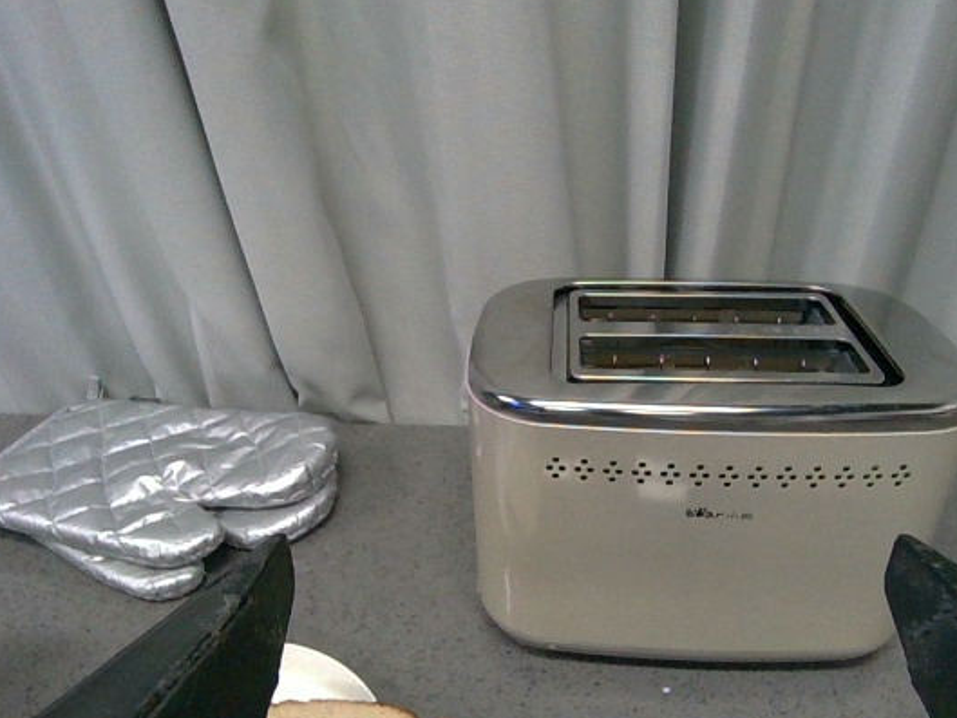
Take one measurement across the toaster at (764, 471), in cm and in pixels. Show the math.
Physical span ≈ 23.2 cm
Edge pixels: (473, 467), (954, 475)
Span in pixels = √((954 - 473)² + (475 - 467)²) = 481 px
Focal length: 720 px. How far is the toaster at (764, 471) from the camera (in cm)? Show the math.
Depth = focal length × physical span / span in pixels = 720 × 23.2 / 481 = 34.7 cm
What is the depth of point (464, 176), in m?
0.508
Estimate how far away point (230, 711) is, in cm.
8.2
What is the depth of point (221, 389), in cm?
63.4
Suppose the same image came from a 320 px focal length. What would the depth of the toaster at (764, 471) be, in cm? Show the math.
Depth = focal length × physical span / span in pixels = 320 × 23.2 / 481 = 15.4 cm
